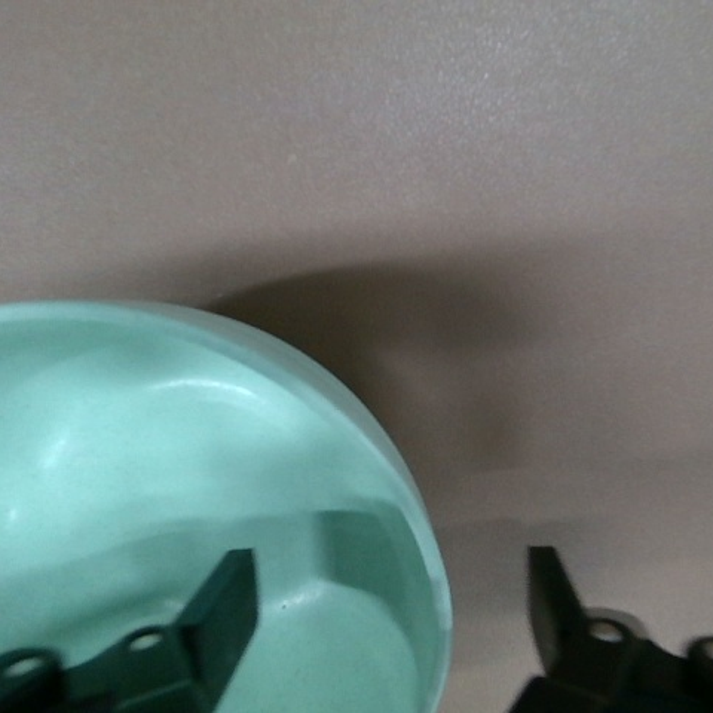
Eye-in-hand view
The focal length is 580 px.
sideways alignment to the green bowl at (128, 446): left by 72 millimeters
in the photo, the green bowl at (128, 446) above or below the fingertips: above
